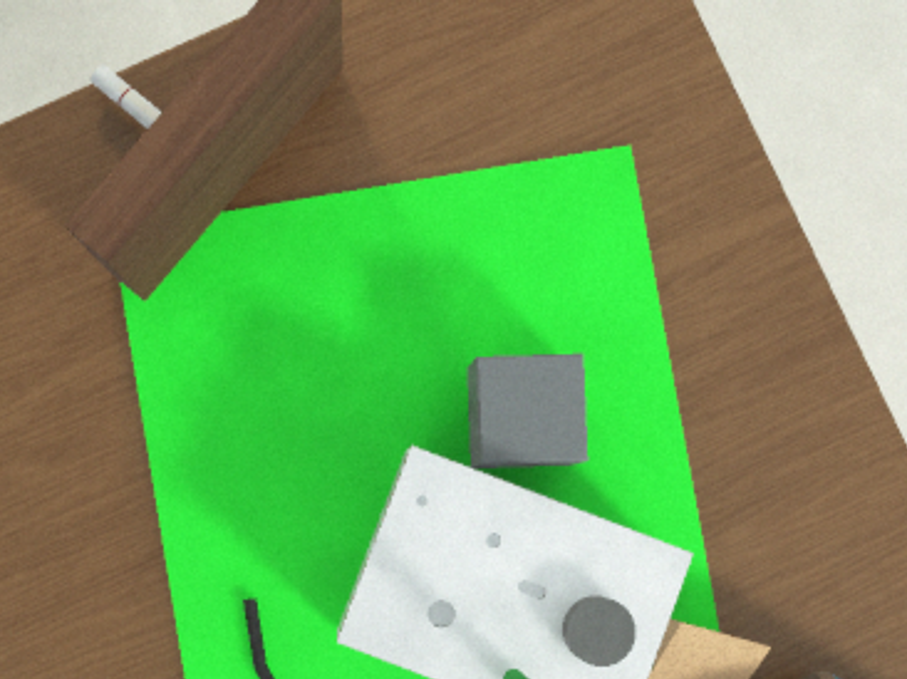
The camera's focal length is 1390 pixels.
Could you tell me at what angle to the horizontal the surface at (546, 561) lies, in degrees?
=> 0
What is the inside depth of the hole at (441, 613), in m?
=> 0.007
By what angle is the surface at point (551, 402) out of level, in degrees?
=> 0
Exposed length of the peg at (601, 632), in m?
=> 0.015
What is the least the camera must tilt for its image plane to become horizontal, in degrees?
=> 9
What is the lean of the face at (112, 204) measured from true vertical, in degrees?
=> 90
